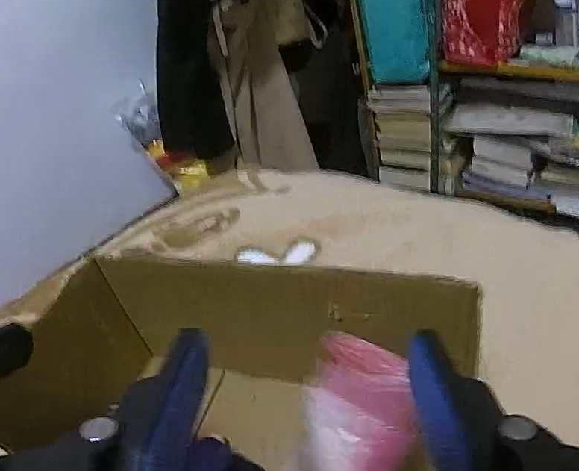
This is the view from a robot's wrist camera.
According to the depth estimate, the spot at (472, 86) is ninety-nine centimetres from the camera.
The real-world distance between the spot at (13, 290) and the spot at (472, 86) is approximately one hundred thirty-three centimetres.
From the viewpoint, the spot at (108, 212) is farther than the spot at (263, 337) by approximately one hundred two centimetres.
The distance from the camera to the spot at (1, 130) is one hundred one centimetres.
